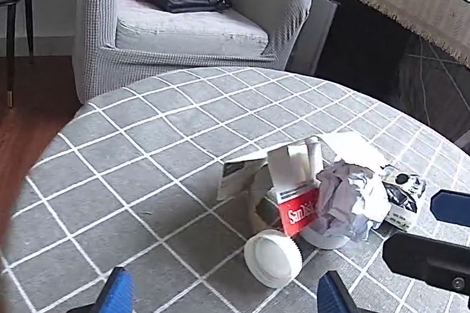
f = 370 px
Approaching the crumpled white paper ball to sweep it apart from the white round lid: come at it from the left or right, in camera terms?
a: right
b: left
b
To line the white round lid up horizontally with the black-and-white packet at column 403, row 193 in the image, which way should it not slide, right or left?
a: right
b: left
b
If the camera rolled a full turn around its lens axis, which side of the image would the crumpled white paper ball be on, right or left?
a: left
b: right
b
